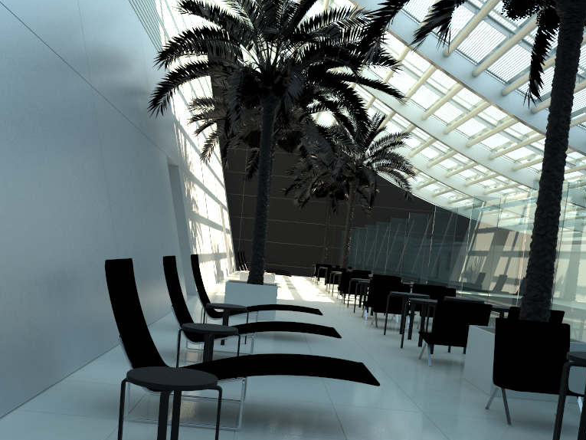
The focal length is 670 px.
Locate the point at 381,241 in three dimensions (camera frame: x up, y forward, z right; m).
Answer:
(-0.80, 24.11, 3.12)

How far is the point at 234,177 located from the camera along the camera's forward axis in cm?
3794

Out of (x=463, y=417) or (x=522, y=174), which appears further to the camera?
(x=522, y=174)

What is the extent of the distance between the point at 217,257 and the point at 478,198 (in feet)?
45.8

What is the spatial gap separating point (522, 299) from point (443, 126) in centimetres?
1867

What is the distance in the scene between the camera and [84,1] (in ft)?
30.5

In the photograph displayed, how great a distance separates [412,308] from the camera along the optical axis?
1152cm

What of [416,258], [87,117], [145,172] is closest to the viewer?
[87,117]

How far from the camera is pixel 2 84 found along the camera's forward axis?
5.63m

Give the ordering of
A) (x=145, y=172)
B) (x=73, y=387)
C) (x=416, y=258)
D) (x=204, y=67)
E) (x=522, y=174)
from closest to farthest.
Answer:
(x=73, y=387)
(x=145, y=172)
(x=204, y=67)
(x=416, y=258)
(x=522, y=174)

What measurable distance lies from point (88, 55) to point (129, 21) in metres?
4.17

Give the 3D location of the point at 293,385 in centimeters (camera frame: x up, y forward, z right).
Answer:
(-164, 650, 0)

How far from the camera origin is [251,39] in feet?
41.4

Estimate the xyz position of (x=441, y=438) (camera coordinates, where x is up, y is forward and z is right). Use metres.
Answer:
(-1.67, 5.01, 1.15)

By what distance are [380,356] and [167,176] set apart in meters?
7.40

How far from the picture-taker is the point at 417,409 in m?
5.96

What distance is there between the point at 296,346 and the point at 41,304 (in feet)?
14.6

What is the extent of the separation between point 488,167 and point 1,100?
22211mm

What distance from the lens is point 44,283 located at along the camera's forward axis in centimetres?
577

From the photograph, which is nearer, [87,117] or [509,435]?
[509,435]

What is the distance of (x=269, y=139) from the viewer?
13.3m

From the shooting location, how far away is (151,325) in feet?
33.3

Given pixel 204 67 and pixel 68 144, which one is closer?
pixel 68 144
